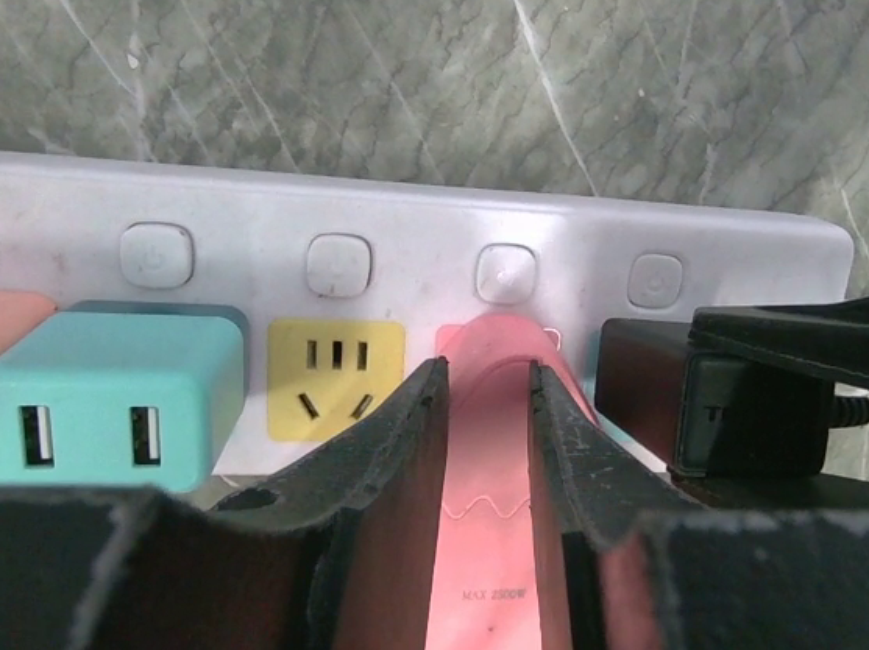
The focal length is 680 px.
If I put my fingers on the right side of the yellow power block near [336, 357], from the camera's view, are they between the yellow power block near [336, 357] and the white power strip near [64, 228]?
no
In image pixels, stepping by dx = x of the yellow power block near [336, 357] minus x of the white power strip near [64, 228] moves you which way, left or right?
right
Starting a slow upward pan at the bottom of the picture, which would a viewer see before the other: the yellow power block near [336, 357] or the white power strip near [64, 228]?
the yellow power block
